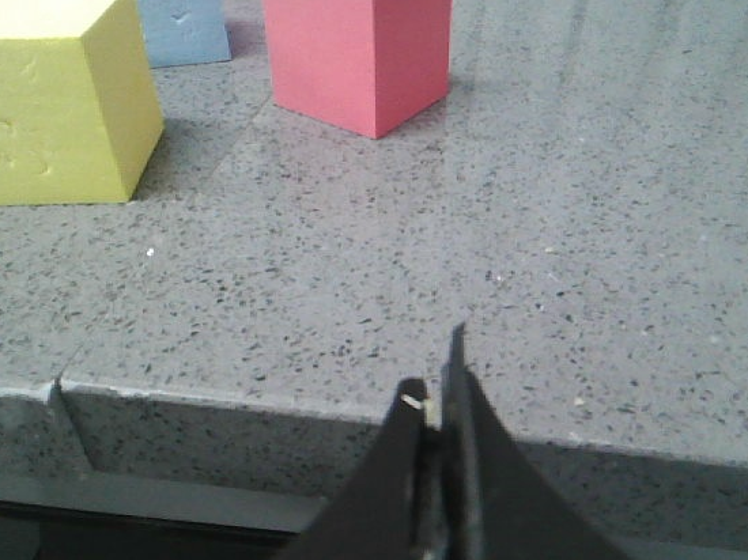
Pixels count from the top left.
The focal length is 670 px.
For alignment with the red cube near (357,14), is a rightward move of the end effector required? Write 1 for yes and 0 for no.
0
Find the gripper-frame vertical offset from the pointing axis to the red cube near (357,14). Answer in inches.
up 2.5
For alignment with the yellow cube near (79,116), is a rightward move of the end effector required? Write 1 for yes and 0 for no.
0
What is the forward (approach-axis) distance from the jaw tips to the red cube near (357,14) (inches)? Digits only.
7.1
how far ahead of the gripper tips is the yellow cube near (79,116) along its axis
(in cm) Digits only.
12.7
